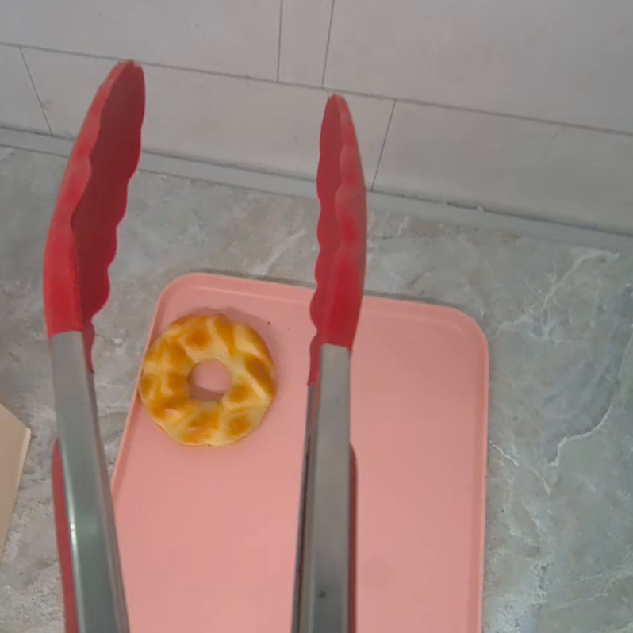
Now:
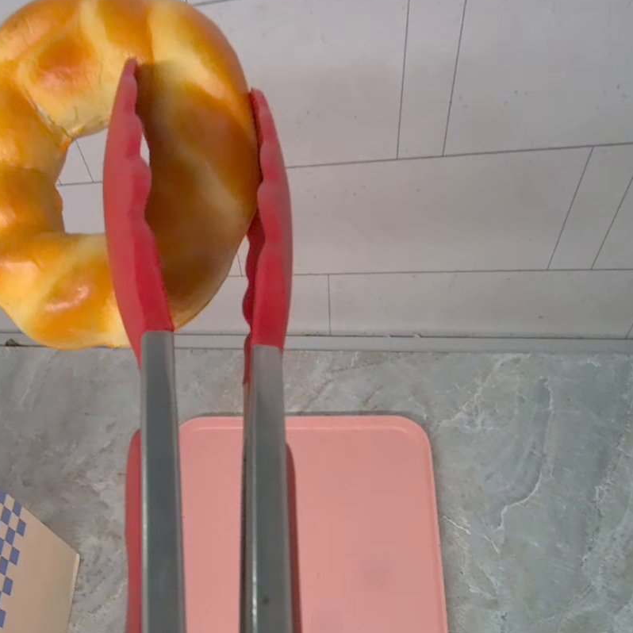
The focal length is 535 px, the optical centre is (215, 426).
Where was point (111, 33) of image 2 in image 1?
out of view
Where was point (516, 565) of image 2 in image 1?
[567, 509]
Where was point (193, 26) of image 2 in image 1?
out of view
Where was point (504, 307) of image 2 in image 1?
[603, 188]
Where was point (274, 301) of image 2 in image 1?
moved
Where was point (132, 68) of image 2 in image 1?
out of view
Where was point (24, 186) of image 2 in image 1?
out of view
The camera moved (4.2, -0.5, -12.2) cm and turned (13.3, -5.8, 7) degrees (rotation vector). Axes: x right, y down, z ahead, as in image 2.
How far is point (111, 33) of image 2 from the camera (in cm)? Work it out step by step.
Match in image 1: out of view, so can't triangulate
Estimated depth ≈ 12.8 cm
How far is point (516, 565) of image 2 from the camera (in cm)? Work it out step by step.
Match in image 1: (567, 509)
Lens distortion: small, but non-square pixels can throw off triangulation
Estimated depth ≈ 46.0 cm
